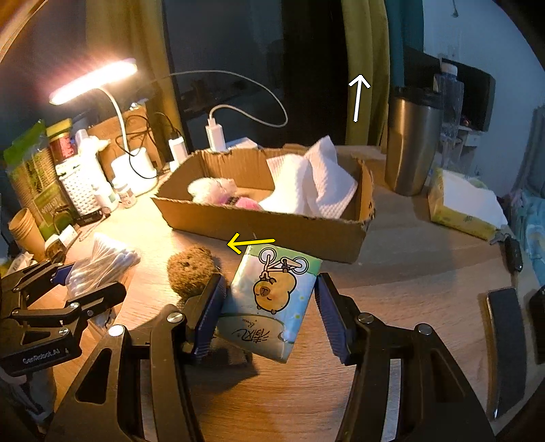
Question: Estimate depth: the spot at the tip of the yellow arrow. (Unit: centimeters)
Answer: 25.6cm

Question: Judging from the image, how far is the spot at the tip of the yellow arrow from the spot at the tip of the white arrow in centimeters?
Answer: 79.5cm

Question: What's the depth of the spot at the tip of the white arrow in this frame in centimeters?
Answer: 60.6cm

